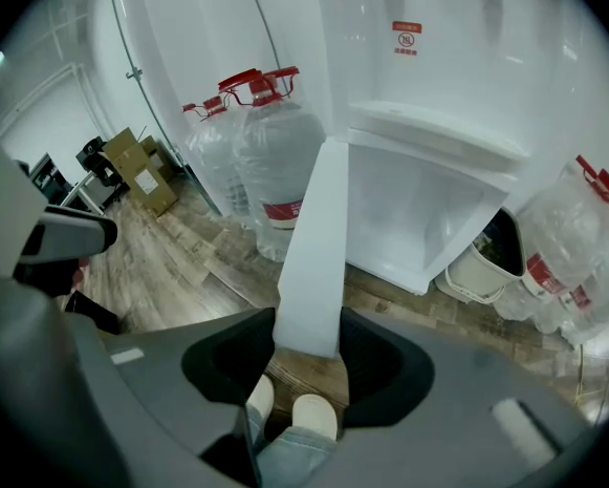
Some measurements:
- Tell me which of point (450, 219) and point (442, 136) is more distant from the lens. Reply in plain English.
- Point (450, 219) lies farther out.
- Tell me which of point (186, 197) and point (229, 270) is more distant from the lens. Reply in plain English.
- Point (186, 197) lies farther out.
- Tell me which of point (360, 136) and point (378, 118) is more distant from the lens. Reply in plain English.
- Point (360, 136) lies farther out.
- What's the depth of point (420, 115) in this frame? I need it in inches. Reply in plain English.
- Around 4.8 in.
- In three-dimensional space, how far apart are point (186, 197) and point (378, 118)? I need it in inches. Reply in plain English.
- I get 55.4 in.
